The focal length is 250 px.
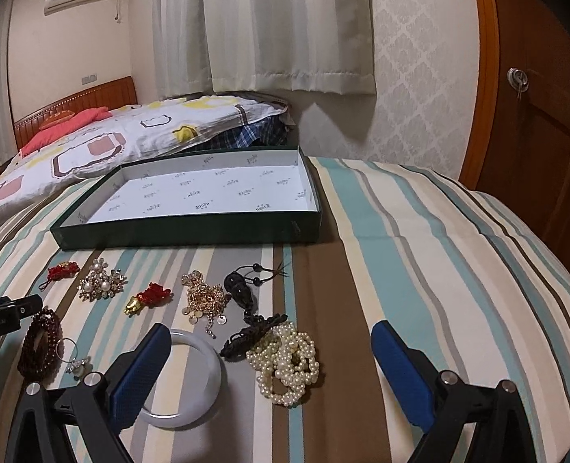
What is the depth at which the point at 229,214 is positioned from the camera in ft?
0.711

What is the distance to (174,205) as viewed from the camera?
1.001 feet

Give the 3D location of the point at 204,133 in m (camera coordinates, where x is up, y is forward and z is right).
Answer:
(0.341, 0.775, -0.270)

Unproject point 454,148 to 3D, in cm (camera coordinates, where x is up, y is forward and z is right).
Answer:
(27.9, 62.4, 54.0)

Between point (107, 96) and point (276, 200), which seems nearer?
point (276, 200)

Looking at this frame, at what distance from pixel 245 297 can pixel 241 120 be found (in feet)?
2.754

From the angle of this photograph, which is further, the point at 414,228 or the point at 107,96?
the point at 107,96

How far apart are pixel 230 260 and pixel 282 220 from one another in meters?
0.060

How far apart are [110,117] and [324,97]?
6.017 ft

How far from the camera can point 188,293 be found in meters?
0.185

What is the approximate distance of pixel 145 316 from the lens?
0.538 feet

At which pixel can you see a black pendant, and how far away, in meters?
(239,290), 0.178 meters

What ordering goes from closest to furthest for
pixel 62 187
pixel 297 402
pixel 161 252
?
pixel 297 402, pixel 161 252, pixel 62 187

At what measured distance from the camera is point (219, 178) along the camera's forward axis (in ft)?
1.217

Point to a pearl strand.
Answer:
(288, 363)

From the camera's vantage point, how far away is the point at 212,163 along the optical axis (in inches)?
15.64

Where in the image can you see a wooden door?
[542,141]

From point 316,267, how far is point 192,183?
0.247 meters

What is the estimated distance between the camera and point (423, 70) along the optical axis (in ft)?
1.869

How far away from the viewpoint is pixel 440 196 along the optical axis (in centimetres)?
35.0

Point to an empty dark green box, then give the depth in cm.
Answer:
[180,237], 23.0 cm

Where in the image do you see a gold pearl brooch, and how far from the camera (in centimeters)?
[101,286], 17.5 centimeters

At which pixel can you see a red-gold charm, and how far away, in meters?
[148, 298], 0.170 meters
